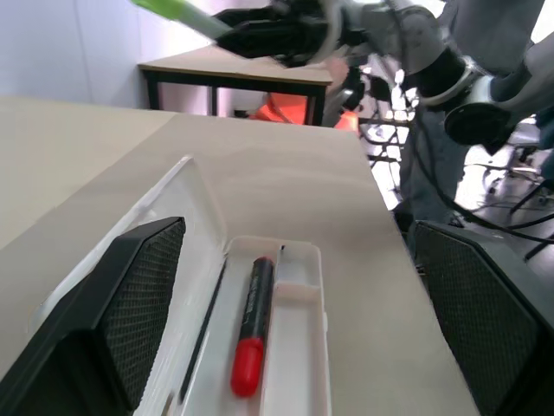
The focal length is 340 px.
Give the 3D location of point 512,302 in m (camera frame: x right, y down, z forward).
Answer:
(0.043, 0.016, 0.061)

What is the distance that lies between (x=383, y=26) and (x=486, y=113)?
0.139m

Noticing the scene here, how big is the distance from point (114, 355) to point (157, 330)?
0.070ft

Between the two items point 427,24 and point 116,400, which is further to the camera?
point 427,24

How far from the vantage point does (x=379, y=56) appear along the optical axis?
0.346 meters

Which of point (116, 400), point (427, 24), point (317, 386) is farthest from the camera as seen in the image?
point (427, 24)

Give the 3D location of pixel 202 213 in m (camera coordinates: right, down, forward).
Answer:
(-0.059, 0.002, 0.279)

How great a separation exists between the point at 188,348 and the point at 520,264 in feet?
0.641

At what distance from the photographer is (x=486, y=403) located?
0.068 m

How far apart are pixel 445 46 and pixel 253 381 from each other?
340mm

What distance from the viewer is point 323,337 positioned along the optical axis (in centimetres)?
23.0

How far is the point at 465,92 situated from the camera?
0.348 metres

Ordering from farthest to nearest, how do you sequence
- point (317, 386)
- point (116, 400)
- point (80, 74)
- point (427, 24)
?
point (80, 74) → point (427, 24) → point (317, 386) → point (116, 400)

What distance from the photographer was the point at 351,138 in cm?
72.2

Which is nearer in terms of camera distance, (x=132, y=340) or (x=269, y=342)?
(x=132, y=340)

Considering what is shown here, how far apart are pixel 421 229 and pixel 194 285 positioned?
18.7cm

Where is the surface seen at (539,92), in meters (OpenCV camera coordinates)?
(0.252, -0.114, 0.320)

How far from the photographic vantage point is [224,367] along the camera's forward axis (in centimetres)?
20.9

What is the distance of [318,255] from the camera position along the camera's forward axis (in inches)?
12.46

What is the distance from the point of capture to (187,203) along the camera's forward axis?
0.256 meters

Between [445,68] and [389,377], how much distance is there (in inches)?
11.56

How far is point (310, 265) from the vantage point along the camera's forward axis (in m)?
0.303
